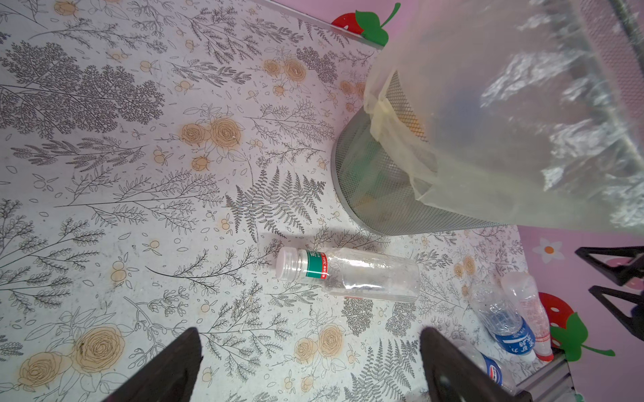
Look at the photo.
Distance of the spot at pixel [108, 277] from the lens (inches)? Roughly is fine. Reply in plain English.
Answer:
The depth is 9 in.
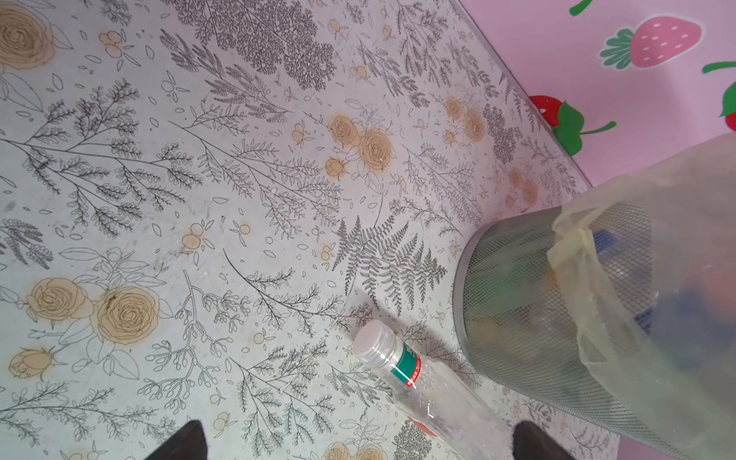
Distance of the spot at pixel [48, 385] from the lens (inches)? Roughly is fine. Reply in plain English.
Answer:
The depth is 8 in.
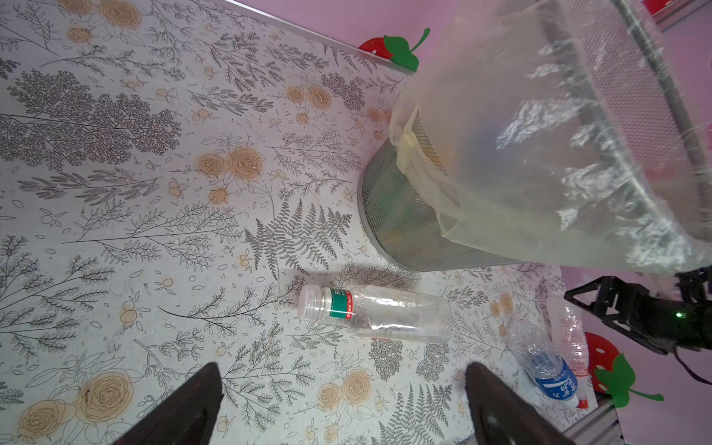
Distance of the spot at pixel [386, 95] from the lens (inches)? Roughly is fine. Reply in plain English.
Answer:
The depth is 19 in.
